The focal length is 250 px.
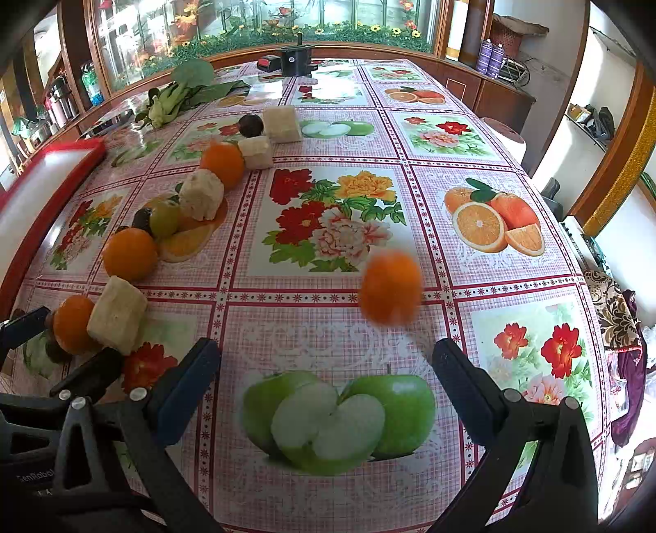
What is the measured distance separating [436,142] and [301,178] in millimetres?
144

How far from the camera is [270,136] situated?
190 mm

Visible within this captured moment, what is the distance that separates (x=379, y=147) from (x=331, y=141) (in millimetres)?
43

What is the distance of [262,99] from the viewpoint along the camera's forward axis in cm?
28.2

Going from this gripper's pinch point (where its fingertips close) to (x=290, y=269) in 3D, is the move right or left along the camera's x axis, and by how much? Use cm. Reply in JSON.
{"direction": "left", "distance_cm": 2.0}

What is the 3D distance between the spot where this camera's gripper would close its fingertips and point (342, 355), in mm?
20

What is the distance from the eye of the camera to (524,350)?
102 millimetres

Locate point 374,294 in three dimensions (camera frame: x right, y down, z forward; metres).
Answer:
(0.023, 0.011, 0.114)

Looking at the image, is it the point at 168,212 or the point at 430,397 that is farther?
the point at 168,212

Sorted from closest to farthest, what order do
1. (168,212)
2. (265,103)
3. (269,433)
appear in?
(269,433)
(168,212)
(265,103)

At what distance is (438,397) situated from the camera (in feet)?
0.32

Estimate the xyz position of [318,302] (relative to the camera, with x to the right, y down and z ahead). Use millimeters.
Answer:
(-3, 16, 125)

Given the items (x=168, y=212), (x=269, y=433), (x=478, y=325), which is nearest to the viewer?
(x=269, y=433)

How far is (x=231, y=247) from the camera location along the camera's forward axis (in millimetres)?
144

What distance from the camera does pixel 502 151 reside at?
0.20 m

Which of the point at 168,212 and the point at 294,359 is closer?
the point at 294,359

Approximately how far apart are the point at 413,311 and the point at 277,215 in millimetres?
101

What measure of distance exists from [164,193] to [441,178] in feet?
0.75

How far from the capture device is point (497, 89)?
797 mm

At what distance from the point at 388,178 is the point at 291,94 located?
0.23 metres

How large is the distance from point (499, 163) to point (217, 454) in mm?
309

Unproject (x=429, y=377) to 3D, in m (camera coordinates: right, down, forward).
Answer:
(0.048, 0.050, 0.103)

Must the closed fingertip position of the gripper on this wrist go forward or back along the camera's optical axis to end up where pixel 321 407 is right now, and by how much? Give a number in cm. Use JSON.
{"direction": "back", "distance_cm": 3.1}

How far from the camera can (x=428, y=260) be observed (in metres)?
0.14

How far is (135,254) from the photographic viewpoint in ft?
0.36

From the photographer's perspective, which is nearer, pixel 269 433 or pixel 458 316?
pixel 269 433

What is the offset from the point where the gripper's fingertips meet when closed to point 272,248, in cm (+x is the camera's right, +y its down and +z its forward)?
(-3.2, -4.9, 1.4)
